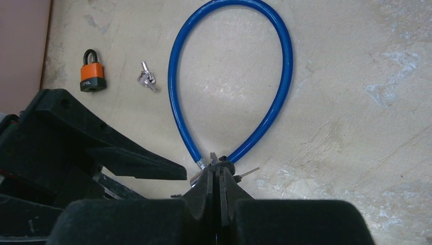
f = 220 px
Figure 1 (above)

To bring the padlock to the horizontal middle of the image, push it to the right.
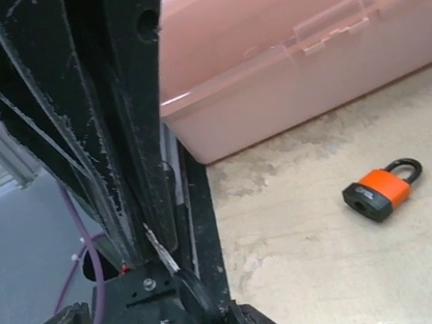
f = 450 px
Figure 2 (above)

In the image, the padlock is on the right.
